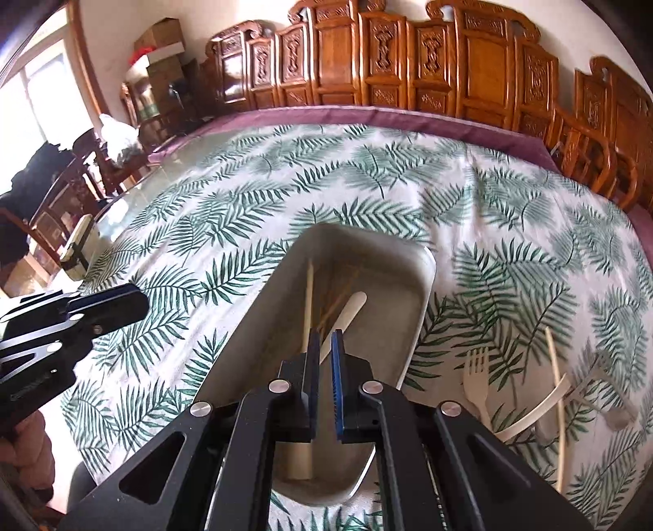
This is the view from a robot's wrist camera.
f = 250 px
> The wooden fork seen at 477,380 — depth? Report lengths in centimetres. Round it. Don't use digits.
seventeen centimetres
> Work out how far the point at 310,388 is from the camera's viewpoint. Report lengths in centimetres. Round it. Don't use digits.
eight centimetres
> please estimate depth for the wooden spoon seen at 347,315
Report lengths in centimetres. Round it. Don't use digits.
twenty-two centimetres
